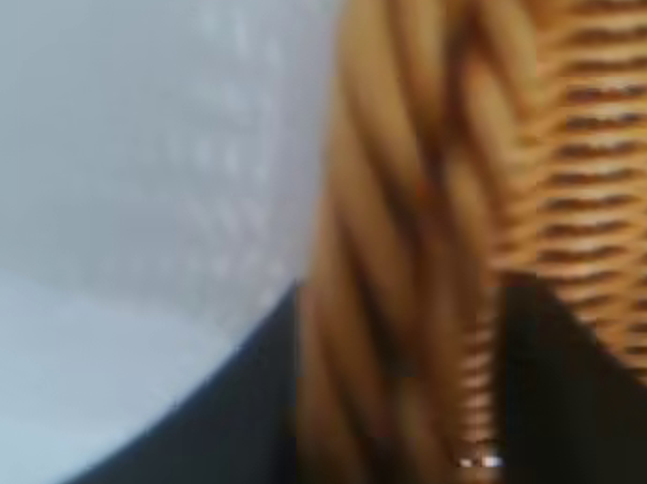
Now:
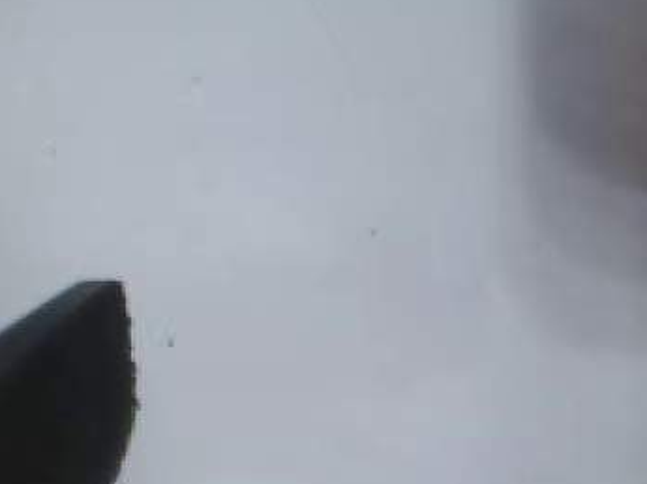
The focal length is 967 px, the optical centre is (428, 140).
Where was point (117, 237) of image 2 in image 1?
out of view
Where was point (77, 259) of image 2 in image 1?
out of view
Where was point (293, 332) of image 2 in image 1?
out of view
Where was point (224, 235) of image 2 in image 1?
out of view
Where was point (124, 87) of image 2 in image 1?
out of view
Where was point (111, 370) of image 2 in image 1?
on the gripper
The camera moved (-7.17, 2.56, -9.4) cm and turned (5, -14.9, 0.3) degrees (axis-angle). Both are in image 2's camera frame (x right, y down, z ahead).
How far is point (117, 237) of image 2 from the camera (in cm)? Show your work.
Same point in image 1: out of view, so can't triangulate
Estimated depth ≈ 26.4 cm
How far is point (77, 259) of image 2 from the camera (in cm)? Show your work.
Same point in image 1: out of view, so can't triangulate
Estimated depth ≈ 26.5 cm
